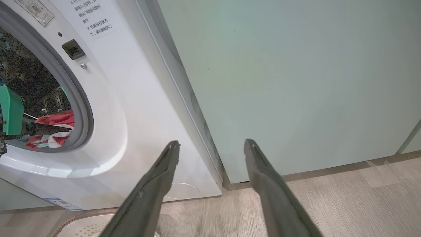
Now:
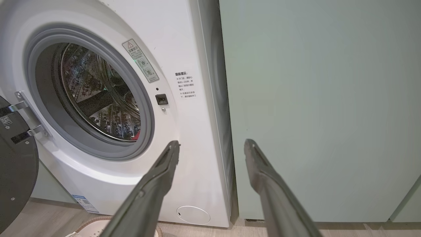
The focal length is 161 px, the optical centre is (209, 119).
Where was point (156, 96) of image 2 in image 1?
[64, 46]
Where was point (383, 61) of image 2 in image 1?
out of view
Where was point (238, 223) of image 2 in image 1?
[232, 188]
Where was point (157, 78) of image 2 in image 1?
[51, 15]
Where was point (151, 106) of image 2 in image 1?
[66, 65]
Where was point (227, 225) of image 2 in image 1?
[220, 192]
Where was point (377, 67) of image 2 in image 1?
out of view
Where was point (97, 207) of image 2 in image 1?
[78, 205]
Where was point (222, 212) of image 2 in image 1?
[211, 182]
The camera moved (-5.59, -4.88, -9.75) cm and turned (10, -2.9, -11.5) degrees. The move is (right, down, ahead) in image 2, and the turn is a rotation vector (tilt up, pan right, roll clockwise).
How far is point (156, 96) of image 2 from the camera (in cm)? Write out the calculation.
Match in image 1: (64, 46)
Lens distortion: too large to triangulate
Estimated depth ≈ 33.0 cm
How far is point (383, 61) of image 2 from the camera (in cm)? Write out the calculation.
Match in image 1: out of view, so can't triangulate
Estimated depth ≈ 22.9 cm
